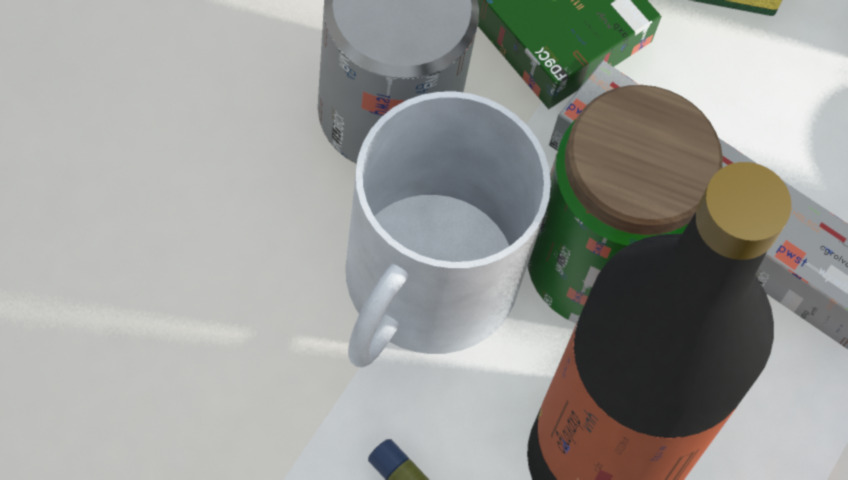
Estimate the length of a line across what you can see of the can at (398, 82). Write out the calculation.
True size: about 7.4 cm
Opposite edges: (319, 82), (465, 82)
Size in pixels = 465 - 319 = 146 px
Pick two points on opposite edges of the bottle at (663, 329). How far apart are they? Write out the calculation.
True size: about 7.4 cm
Opposite edges: (588, 297), (761, 371)
Size in pixels = sqrt((761 - 588)^2 + (371 - 297)^2) = 188 px
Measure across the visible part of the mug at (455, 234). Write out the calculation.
True size: about 8.8 cm
Opposite edges: (350, 223), (534, 243)
Size in pixels = sqrt((534 - 350)^2 + (243 - 223)^2) = 185 px
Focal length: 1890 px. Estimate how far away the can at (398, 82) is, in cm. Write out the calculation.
Depth = focal length * true size / size in pixels = 1890 * 7.4 / 146 = 95.8 cm
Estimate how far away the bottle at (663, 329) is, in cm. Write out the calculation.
Depth = focal length * true size / size in pixels = 1890 * 7.4 / 188 = 74.4 cm
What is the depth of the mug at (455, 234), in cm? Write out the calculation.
Depth = focal length * true size / size in pixels = 1890 * 8.8 / 185 = 89.9 cm
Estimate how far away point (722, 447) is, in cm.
93.6
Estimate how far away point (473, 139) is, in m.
0.911
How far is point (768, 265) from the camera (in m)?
0.946
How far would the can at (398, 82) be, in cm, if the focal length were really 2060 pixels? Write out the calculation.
Depth = focal length * true size / size in pixels = 2060 * 7.4 / 146 = 104.4 cm
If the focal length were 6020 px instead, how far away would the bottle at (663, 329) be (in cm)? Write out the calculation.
Depth = focal length * true size / size in pixels = 6020 * 7.4 / 188 = 237.0 cm
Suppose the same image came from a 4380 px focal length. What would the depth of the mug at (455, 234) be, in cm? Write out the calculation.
Depth = focal length * true size / size in pixels = 4380 * 8.8 / 185 = 208.3 cm
